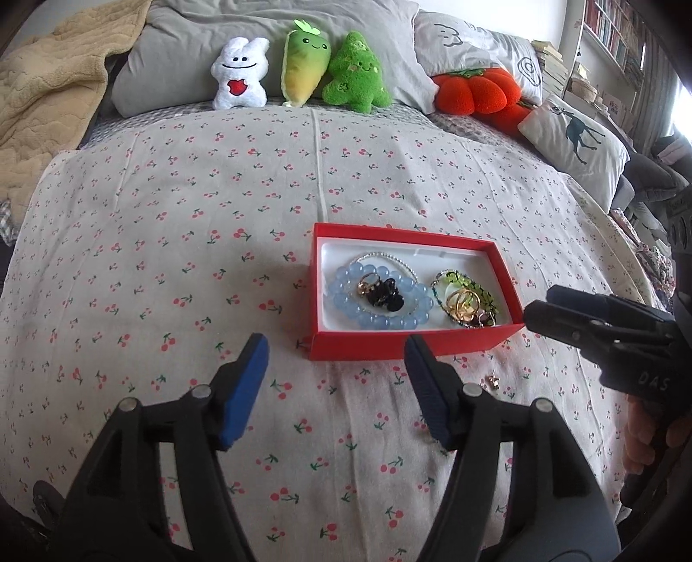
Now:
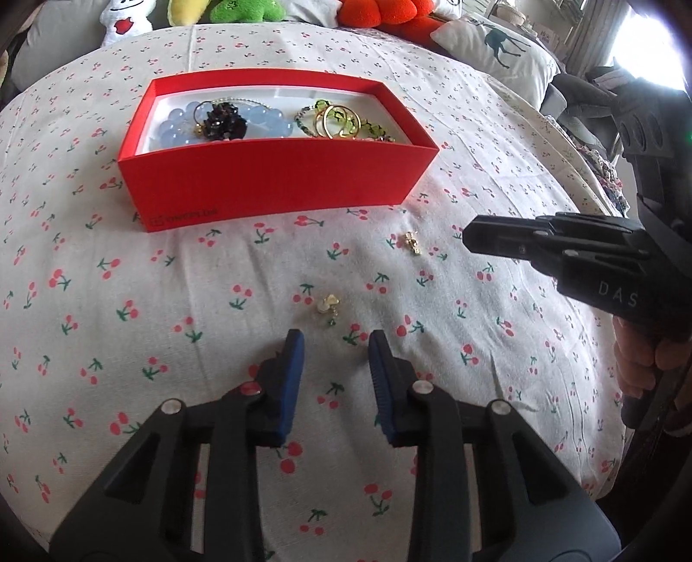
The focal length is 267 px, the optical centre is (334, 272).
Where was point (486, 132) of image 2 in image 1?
[563, 254]
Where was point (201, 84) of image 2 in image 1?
[355, 235]
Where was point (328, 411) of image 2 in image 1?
[423, 494]
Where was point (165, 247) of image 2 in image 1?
[327, 378]
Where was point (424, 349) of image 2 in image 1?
hidden
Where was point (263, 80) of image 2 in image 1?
[407, 239]
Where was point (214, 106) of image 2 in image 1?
[381, 281]
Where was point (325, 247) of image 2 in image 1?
hidden
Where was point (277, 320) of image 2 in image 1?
[402, 437]
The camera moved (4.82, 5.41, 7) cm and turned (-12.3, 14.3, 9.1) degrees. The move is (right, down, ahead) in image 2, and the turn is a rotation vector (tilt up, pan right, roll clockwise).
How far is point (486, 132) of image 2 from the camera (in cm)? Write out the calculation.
In image 1: (563, 254)
Lens distortion: too large to triangulate
Estimated depth ≈ 32.2 cm
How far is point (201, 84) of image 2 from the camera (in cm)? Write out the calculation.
In image 1: (355, 235)
Lens distortion: too large to triangulate
Estimated depth ≈ 13.1 cm
